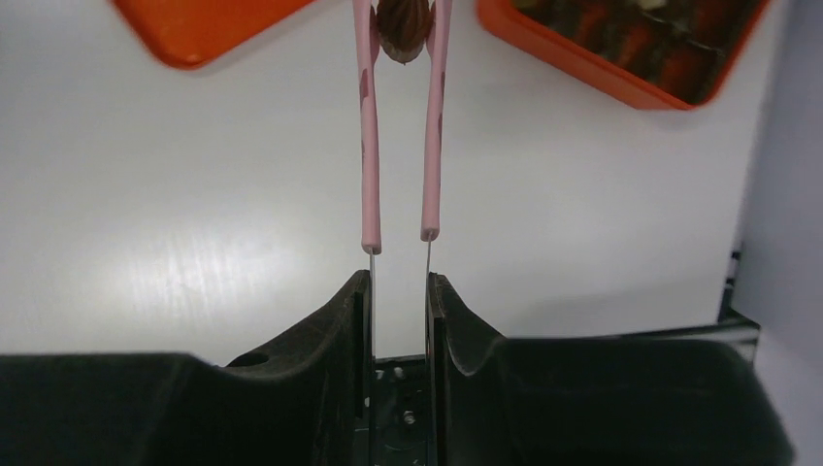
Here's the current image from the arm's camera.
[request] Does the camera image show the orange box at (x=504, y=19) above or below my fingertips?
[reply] Above.
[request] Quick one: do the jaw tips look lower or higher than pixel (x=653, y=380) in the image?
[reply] Higher.
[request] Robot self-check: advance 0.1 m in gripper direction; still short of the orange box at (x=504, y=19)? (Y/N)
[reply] Y.
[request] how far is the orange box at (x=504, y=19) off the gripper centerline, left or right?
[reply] Right: 0.061 m.
